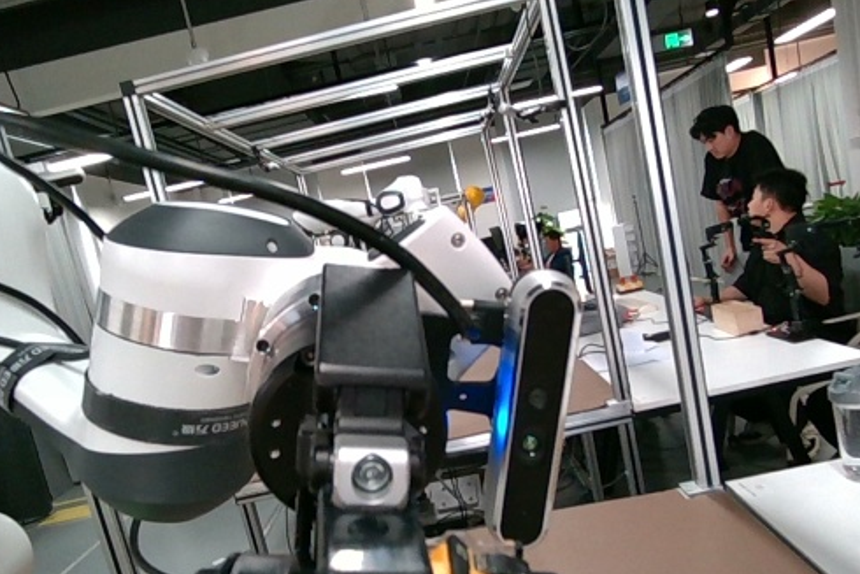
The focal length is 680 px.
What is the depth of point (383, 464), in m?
0.15
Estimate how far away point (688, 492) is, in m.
1.30
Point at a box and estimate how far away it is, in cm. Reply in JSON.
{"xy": [738, 316], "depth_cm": 256.0}
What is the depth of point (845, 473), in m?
1.23
